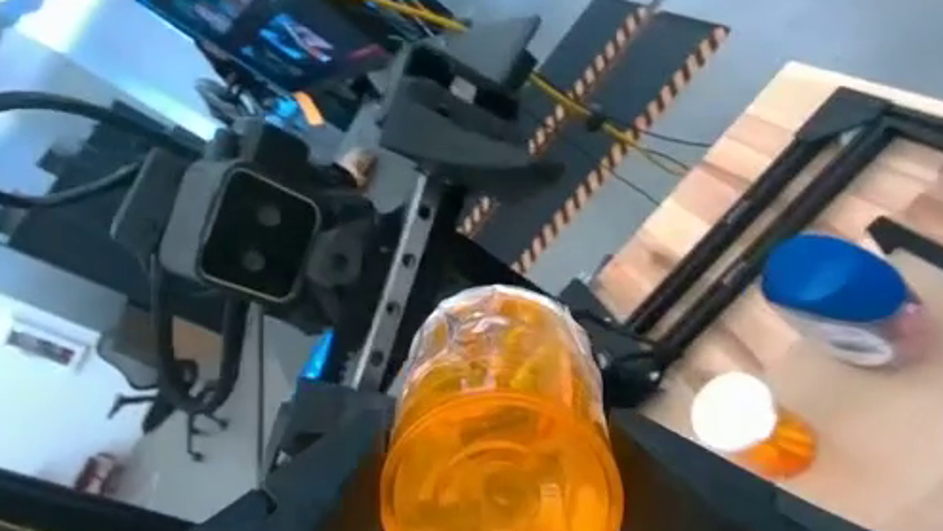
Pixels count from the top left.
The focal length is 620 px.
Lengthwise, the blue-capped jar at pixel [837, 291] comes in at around 9.2 cm.
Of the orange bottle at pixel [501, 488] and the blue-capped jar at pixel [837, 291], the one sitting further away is the blue-capped jar.
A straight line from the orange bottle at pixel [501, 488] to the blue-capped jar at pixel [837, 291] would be 28.8 cm long.
